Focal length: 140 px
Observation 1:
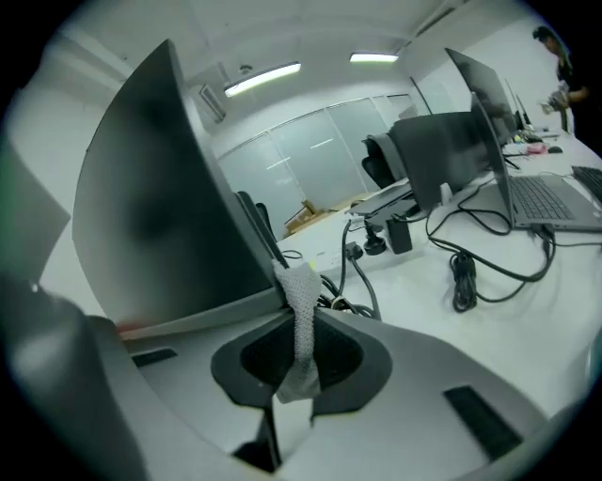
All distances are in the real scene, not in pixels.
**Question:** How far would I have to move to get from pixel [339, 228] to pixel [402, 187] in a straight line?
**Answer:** 39.4 cm

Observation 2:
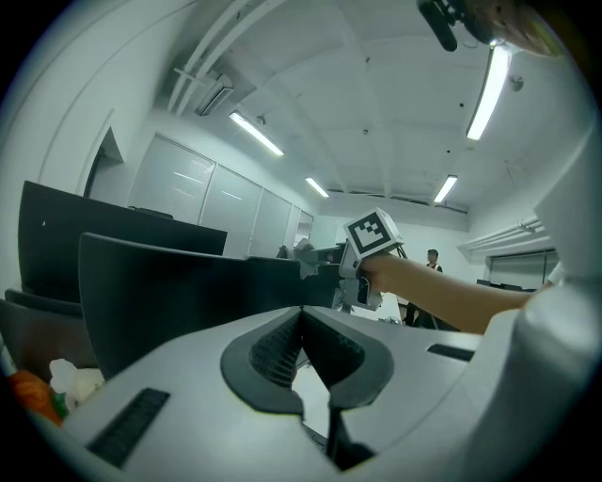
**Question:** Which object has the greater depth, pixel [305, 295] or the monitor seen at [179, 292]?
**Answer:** pixel [305, 295]

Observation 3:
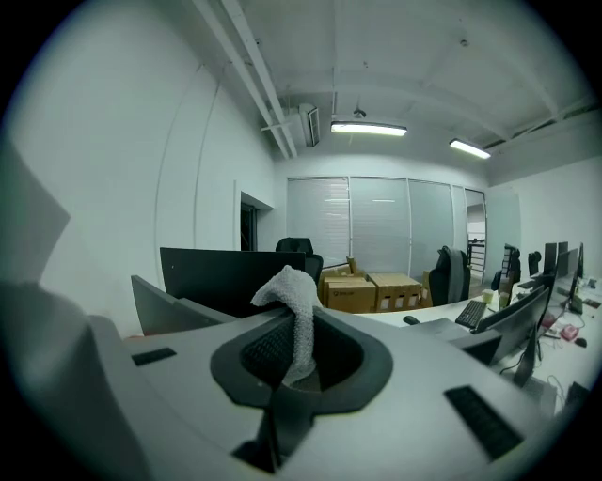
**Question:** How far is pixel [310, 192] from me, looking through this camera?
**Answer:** 262.9 cm

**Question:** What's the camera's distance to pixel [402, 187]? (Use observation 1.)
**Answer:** 59.9 cm

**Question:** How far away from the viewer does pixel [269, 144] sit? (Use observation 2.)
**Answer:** 221.5 cm

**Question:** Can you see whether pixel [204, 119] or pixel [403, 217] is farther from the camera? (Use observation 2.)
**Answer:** pixel [403, 217]

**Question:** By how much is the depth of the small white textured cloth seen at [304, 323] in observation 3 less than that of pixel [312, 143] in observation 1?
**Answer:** 228.1 cm

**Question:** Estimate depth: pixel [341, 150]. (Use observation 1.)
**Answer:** 244.1 cm

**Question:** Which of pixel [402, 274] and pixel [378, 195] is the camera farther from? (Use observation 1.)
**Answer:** pixel [378, 195]

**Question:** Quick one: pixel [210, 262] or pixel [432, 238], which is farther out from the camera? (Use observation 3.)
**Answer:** pixel [432, 238]

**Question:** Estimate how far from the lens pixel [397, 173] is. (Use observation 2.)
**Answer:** 312.1 cm

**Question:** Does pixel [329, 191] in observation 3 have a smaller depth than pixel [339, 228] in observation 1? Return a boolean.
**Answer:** false

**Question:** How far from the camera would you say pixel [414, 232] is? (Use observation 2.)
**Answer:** 378.7 cm

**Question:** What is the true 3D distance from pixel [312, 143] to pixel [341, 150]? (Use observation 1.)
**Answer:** 57.6 cm

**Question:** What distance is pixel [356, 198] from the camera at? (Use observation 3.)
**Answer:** 251.1 cm

